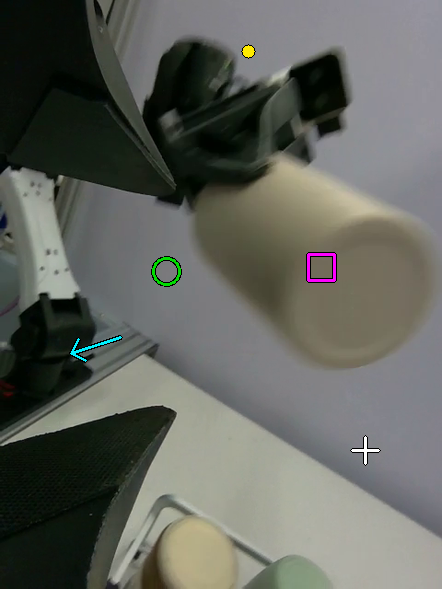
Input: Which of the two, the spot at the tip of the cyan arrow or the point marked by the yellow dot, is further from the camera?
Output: point marked by the yellow dot
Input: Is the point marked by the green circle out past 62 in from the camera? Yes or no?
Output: No
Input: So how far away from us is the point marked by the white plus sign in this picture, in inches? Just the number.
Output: 26.3
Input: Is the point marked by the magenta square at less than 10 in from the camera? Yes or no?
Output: Yes
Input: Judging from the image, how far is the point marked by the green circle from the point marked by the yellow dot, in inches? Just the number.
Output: 16.2
